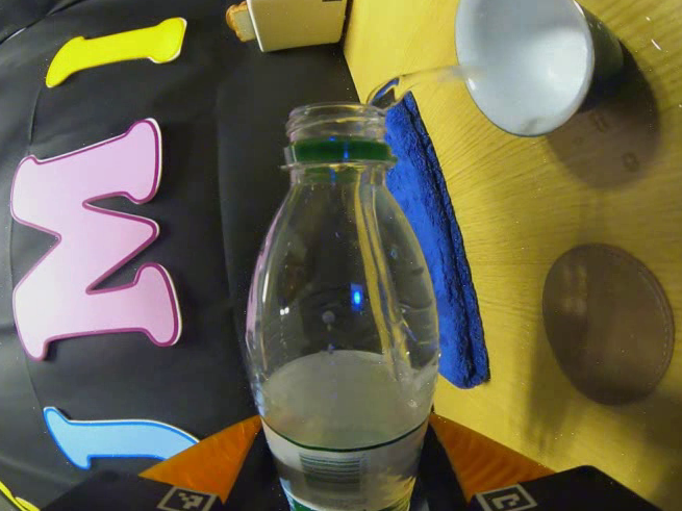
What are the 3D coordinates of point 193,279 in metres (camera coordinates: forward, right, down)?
(0.376, -0.179, 0.032)

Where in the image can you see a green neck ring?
[341, 152]

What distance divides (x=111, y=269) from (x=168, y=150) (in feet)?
0.641

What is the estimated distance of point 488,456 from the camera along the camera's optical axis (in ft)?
0.286

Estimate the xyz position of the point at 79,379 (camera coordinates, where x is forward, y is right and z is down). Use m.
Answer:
(0.319, -0.356, 0.189)

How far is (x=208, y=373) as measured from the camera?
0.362 meters

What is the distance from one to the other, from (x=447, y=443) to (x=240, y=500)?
7.6cm

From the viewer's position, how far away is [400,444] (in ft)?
0.282

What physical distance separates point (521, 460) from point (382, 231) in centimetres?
9.9

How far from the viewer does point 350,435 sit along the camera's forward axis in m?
0.081

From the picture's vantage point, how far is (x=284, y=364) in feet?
0.273

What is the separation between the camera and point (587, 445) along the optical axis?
0.127 meters

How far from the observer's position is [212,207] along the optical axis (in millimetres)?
397

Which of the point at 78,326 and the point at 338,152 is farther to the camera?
the point at 78,326

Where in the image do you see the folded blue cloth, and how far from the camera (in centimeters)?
(440, 248), 28.4 centimeters

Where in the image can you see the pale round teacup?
(530,54)

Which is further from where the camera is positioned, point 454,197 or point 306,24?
point 306,24

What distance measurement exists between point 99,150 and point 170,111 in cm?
12.3

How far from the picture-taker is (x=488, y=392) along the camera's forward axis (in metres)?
0.253

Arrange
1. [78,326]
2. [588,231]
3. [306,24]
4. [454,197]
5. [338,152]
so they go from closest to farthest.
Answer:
[338,152] → [588,231] → [454,197] → [78,326] → [306,24]

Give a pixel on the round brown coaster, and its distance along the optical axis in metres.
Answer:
[609, 325], 0.122 metres
